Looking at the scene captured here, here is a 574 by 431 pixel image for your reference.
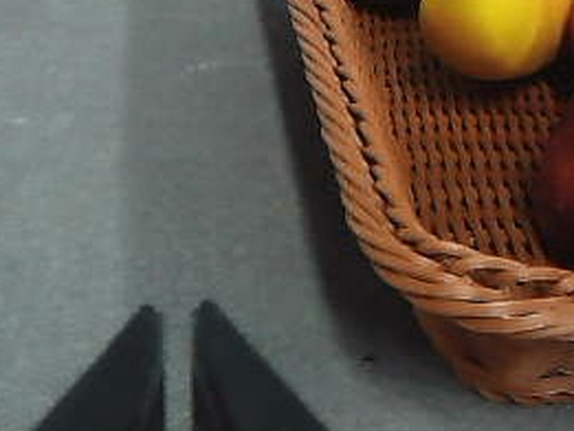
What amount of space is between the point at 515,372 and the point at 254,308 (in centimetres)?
7.7

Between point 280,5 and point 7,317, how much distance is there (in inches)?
8.65

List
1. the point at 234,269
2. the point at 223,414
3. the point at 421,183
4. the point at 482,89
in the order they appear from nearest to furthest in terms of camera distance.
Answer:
the point at 223,414
the point at 234,269
the point at 421,183
the point at 482,89

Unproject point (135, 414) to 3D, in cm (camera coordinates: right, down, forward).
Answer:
(-1.4, 1.8, 9.5)

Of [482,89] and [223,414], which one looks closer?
[223,414]

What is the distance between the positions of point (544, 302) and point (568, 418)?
0.226 feet

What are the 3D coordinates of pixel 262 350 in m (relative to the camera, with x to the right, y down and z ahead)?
(-0.007, 0.038, 0.287)

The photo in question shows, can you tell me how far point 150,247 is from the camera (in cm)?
31.7

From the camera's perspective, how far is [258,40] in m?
0.424

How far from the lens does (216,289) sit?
30.5cm

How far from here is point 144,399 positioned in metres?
0.099

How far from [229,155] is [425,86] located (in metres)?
0.080

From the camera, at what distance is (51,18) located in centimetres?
43.1

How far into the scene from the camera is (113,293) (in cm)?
30.0

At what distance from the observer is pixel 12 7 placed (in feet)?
1.431

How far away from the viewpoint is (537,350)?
24.8 centimetres

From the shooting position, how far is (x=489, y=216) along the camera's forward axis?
1.067ft

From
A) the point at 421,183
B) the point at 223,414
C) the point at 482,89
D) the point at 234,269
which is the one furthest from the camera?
the point at 482,89

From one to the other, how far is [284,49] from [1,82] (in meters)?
0.119

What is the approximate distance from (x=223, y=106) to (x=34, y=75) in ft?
0.261

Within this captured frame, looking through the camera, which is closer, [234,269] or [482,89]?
[234,269]

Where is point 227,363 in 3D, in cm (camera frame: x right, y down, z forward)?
(-0.6, 1.5, 10.6)
